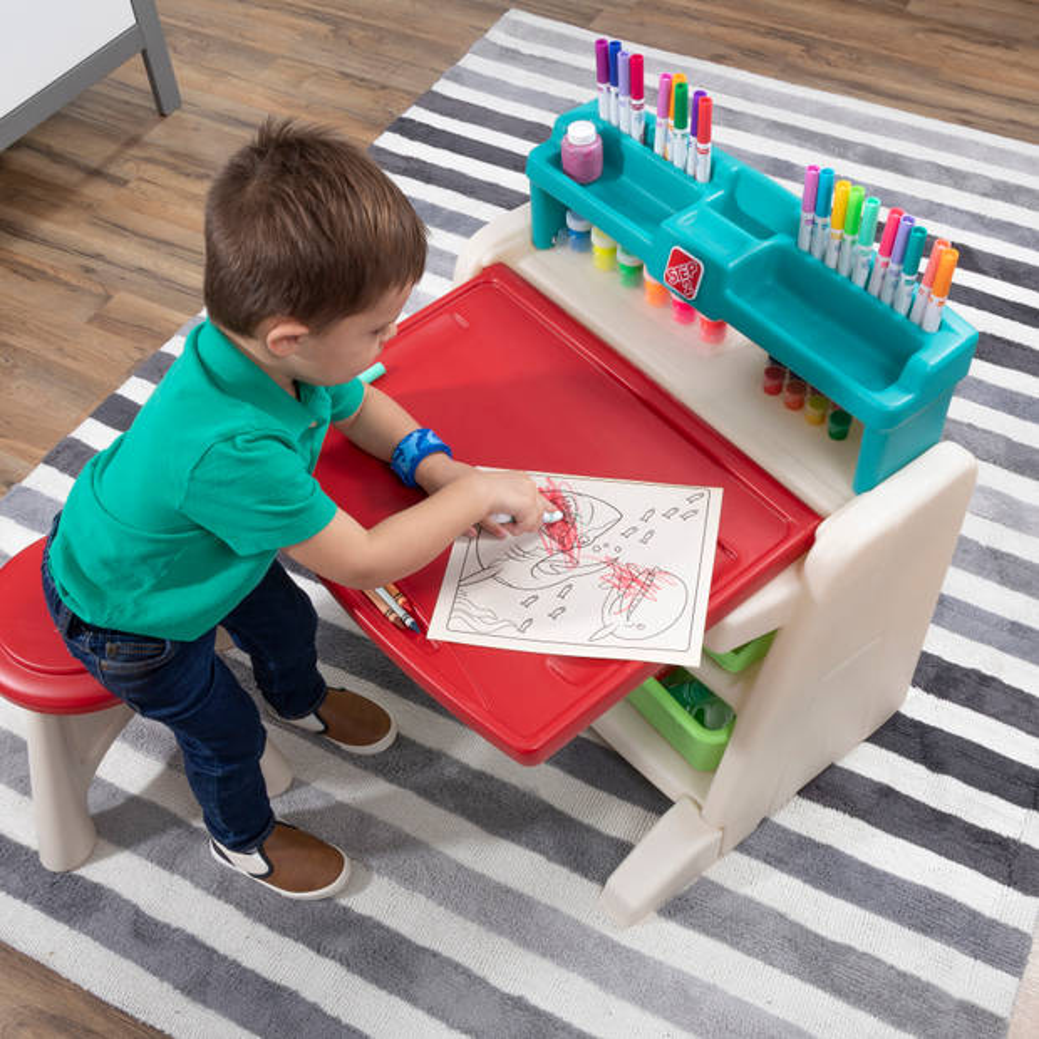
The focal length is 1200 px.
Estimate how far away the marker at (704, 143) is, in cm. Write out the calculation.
Edge pixels: (705, 94), (702, 183)
True span parallel to the image plane ≈ 8.1 cm
Span in the image = √((705 - 702)² + (183 - 94)²) = 89 px
Distance from the camera = focal length · true span / span in the image = 1200 · 8.1 / 89 = 109.2 cm
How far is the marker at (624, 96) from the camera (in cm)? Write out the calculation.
Edge pixels: (624, 49), (624, 132)
True span parallel to the image plane ≈ 8.0 cm
Span in the image = 132 - 49 = 83 px
Distance from the camera = focal length · true span / span in the image = 1200 · 8.0 / 83 = 115.7 cm
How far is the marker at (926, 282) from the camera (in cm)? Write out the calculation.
Edge pixels: (942, 238), (914, 323)
True span parallel to the image plane ≈ 7.2 cm
Span in the image = √((942 - 914)² + (323 - 238)²) = 89 px
Distance from the camera = focal length · true span / span in the image = 1200 · 7.2 / 89 = 97.1 cm
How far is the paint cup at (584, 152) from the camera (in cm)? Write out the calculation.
Edge pixels: (581, 119), (581, 185)
True span parallel to the image plane ≈ 6.3 cm
Span in the image = 185 - 119 = 66 px
Distance from the camera = focal length · true span / span in the image = 1200 · 6.3 / 66 = 114.5 cm
